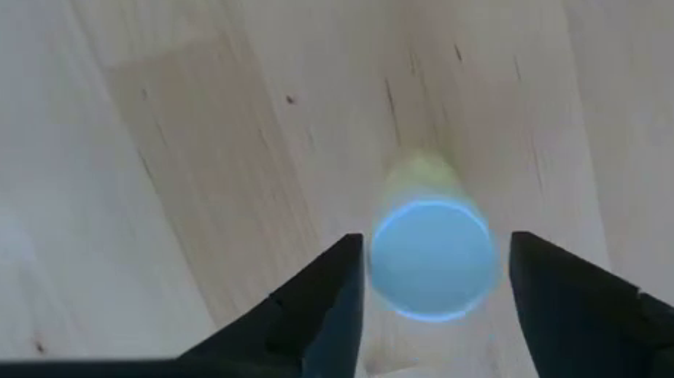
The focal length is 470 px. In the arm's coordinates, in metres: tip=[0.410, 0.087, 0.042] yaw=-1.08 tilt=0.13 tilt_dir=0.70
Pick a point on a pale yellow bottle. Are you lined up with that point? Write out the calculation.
Pale yellow bottle: at (432, 244)
Spot straight below the gripper: (440, 252)
Gap right in the picture ≈ -0.002 m
Gap up in the picture ≈ 0.005 m
Picture right, in the arm's axes = (cos(yaw), sin(yaw)) = (cos(-1.08), sin(-1.08)) = (0.471, -0.882)
Picture up, in the arm's axes = (-sin(yaw), cos(yaw)) = (0.882, 0.471)
Move = gap right × picture right + gap up × picture up = -0.002 × (0.471, -0.882) + 0.005 × (0.882, 0.471) = (0.003, 0.004) m
Goal = tip + move = (0.410, 0.087) + (0.003, 0.004) = (0.413, 0.091) m
Length of the move = √(0.003² + 0.004²) = 0.005 m
Lined up (within 0.02 m)? 0.005 < 0.02, so yes
